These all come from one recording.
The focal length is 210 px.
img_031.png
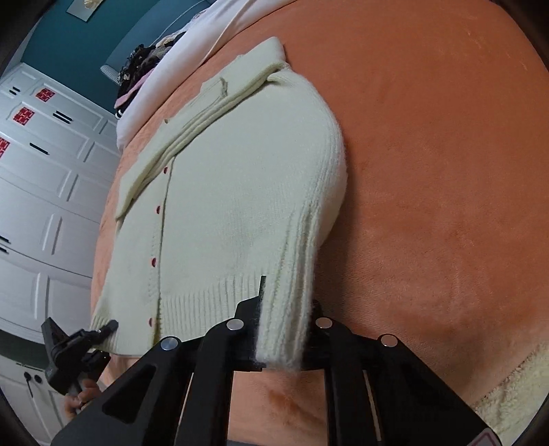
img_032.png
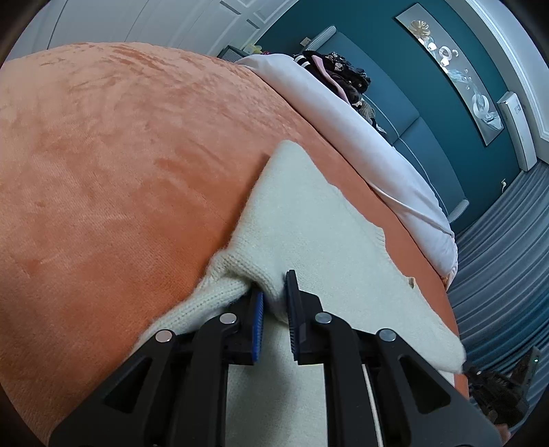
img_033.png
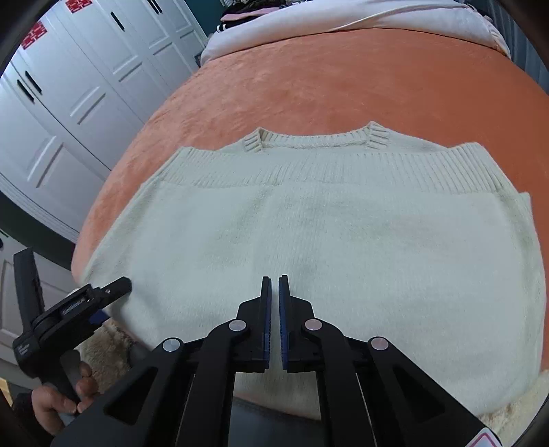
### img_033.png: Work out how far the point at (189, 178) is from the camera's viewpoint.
263 millimeters.

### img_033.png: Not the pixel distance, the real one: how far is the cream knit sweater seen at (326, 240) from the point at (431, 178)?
125 millimeters.

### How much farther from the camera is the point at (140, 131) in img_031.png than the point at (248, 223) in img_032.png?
624 millimeters.

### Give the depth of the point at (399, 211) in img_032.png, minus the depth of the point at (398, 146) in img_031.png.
684 millimeters.

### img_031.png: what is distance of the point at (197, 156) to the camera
267 millimeters.

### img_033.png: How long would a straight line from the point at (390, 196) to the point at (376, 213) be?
24 millimeters.

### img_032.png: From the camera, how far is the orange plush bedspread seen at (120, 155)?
113 millimeters.

